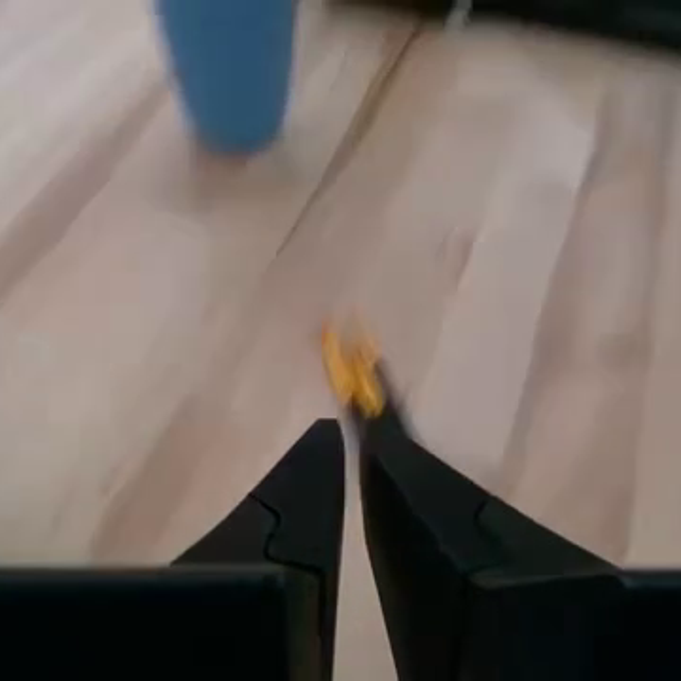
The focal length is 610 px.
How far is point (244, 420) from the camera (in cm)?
26.1
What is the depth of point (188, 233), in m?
0.327
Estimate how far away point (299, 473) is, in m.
0.082
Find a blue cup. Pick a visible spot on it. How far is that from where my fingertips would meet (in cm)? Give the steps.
Where the fingertips would meet: at (353, 453), depth ≈ 11.0 cm
Blue cup: at (229, 36), depth ≈ 29.8 cm
Forward = object depth − fingertip depth = 29.8 − 11.0 = 18.8 cm
Right of the fingertips ≈ -4.3 cm
Down from the fingertips ≈ -17.0 cm
Distance = √(forward² + right² + down²) = √(18.8² + (-4.3)² + (-17.0)²) = 25.7 cm
